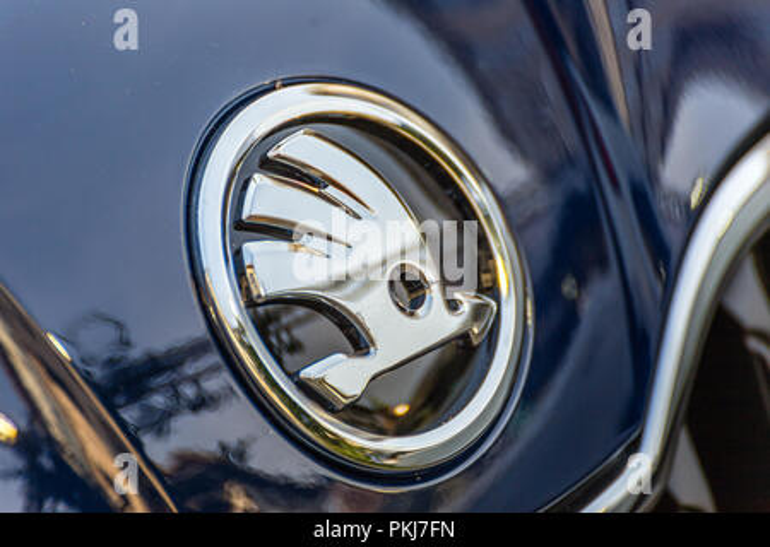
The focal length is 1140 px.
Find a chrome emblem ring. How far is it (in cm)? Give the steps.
Position in the image: (322, 267)
Opposite edges: (254, 99), (456, 455)
Size in pixels = sqrt((456 - 254)^2 + (455 - 99)^2) = 409 px
Real size ≈ 8.4 cm
Depth = focal length * real size / size in pixels = 1140 * 8.4 / 409 = 23.4 cm
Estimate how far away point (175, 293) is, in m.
0.23
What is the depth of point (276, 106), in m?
0.24
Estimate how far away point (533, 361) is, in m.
0.24
